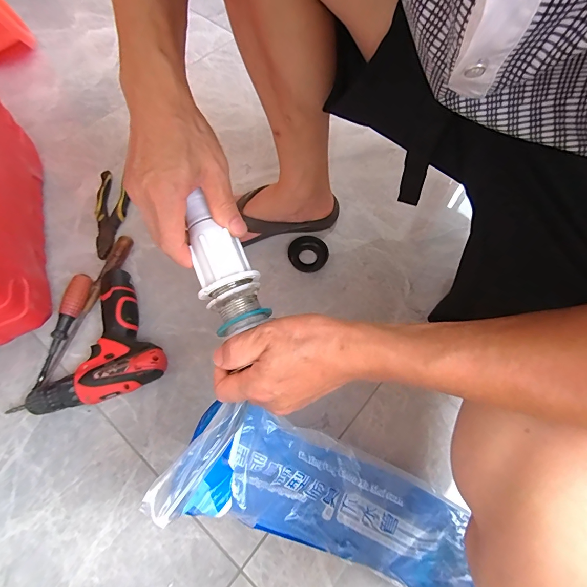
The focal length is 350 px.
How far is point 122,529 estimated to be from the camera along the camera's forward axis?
0.44 m

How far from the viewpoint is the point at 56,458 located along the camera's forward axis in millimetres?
480

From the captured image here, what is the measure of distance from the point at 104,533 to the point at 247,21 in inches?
24.26

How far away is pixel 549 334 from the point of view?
0.703ft

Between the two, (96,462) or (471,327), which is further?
(96,462)

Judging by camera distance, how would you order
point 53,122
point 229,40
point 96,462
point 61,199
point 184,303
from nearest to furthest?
point 96,462, point 184,303, point 61,199, point 53,122, point 229,40

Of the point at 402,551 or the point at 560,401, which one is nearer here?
the point at 560,401

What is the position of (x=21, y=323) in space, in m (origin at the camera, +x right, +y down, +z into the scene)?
(-0.379, 0.042, 0.489)

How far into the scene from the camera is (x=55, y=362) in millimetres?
529

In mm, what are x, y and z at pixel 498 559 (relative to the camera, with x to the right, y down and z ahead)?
(129, 168, 222)

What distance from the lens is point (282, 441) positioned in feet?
1.23

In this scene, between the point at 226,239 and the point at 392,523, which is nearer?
the point at 226,239

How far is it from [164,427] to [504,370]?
445mm

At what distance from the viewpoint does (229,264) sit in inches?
11.86

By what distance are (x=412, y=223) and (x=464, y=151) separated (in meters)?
0.27

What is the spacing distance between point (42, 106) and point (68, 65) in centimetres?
16.1

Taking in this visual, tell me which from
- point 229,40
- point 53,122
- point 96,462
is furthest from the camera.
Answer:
point 229,40

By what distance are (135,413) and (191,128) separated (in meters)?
0.41

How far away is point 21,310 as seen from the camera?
0.48 metres

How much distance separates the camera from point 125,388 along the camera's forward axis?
486mm

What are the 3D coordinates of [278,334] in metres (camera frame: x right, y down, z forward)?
(-0.011, 0.031, 0.264)

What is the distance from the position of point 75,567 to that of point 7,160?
595 mm

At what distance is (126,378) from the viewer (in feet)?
1.58
